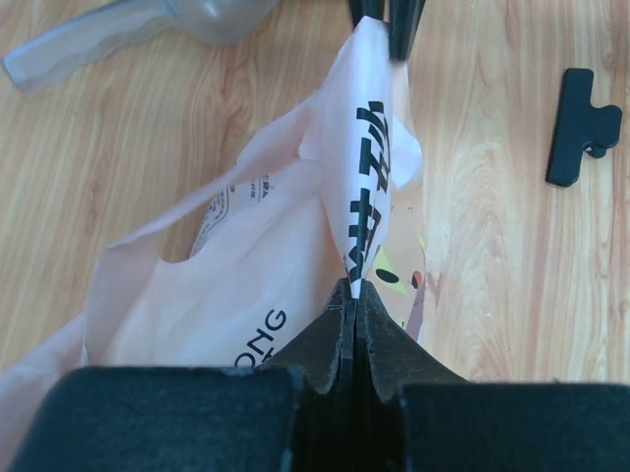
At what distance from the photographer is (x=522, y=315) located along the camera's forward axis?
290 mm

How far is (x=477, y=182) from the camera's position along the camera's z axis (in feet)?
1.014

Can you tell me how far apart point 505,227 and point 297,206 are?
0.695 feet

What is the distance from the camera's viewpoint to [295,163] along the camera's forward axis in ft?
0.550

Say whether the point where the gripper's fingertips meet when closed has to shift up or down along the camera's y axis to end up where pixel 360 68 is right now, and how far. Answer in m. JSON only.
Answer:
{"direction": "up", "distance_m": 0.069}

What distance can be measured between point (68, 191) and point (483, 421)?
328 mm

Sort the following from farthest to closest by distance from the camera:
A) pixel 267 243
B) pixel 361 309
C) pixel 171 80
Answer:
1. pixel 171 80
2. pixel 267 243
3. pixel 361 309

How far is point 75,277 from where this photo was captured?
0.956ft

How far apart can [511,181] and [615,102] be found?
0.396ft

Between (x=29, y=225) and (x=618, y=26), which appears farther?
(x=618, y=26)

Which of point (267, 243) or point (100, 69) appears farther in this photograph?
point (100, 69)

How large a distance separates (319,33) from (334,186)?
0.245m

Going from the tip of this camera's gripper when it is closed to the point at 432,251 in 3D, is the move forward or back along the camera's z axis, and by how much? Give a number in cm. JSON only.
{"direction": "forward", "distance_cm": 15.0}

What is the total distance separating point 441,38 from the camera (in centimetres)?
33.2

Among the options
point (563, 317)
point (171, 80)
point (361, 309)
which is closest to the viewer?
point (361, 309)

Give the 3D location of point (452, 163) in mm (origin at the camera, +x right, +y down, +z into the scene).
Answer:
(103, -54, 312)

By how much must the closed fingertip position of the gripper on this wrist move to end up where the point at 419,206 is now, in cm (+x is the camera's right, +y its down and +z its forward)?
(6.2, -4.0, 15.5)

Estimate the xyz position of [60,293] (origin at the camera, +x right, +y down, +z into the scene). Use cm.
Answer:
(-16.2, 3.7, 28.9)

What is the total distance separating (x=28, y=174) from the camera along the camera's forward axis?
11.98 inches

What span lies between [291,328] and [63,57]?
0.270 m

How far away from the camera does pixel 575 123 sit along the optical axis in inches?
12.26

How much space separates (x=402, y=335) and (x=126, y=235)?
0.804 ft

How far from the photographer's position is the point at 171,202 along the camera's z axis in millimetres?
302

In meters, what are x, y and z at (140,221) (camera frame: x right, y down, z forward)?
(-0.116, -0.010, 0.299)

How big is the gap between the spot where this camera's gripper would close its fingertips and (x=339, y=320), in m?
0.044

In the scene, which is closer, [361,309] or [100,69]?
[361,309]

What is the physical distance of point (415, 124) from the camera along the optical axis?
0.317 metres
